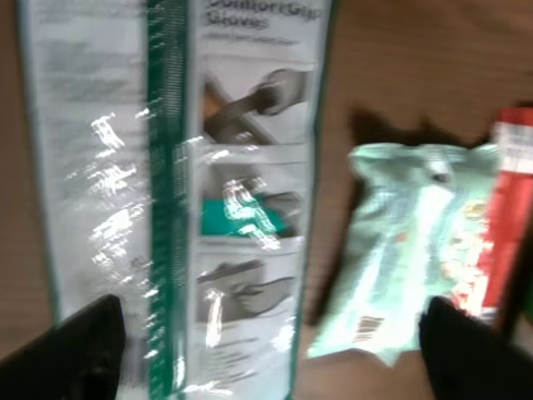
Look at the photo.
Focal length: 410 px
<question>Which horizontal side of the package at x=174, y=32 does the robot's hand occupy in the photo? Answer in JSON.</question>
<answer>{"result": "right"}</answer>
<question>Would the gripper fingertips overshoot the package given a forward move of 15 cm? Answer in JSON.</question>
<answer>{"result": true}</answer>
